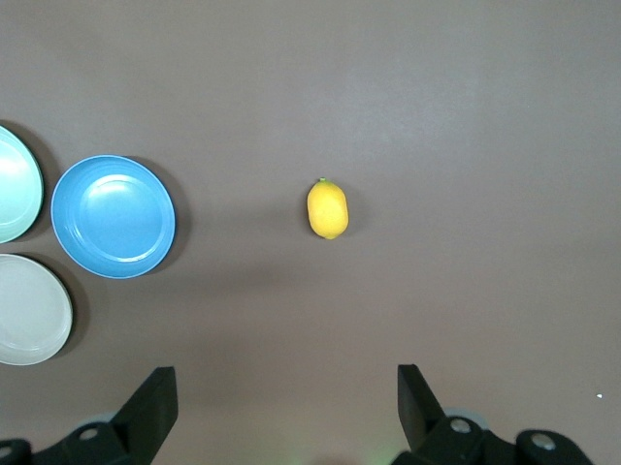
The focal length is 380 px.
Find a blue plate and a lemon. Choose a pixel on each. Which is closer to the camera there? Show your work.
Blue plate: pixel (113, 212), depth ≈ 60.6 cm
Lemon: pixel (328, 217), depth ≈ 54.6 cm
Comparison: 54.6 < 60.6
Answer: lemon
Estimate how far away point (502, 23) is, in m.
0.539
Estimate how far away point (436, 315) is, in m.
0.629
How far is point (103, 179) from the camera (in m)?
0.595
